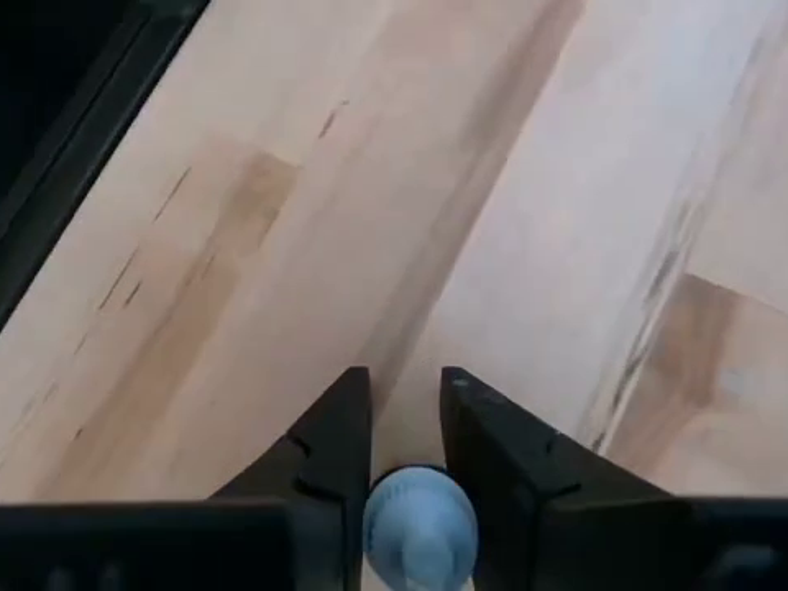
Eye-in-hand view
Looking at this frame, how far are the fingertips from the white-capped food coloring bottle seen at (419,524) in centimetres? Number only.
Answer: 3.7
